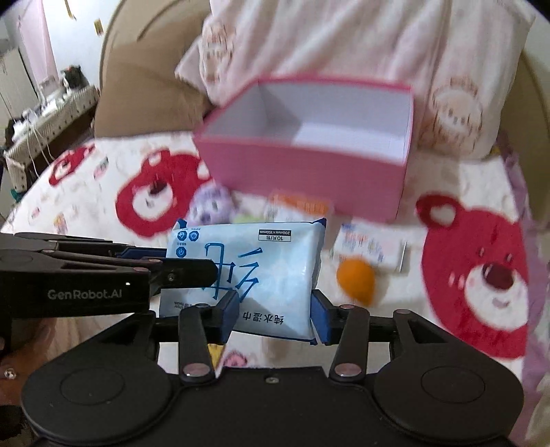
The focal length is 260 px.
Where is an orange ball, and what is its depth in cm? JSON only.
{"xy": [355, 280], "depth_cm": 24.8}
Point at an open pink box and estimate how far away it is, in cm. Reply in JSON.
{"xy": [302, 172], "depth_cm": 28.6}
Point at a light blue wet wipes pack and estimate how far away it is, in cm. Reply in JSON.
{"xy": [268, 272], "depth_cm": 14.7}
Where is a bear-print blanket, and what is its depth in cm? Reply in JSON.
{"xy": [473, 274], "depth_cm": 23.0}
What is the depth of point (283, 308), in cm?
13.9
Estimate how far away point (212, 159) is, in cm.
34.0
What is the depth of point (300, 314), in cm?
13.6
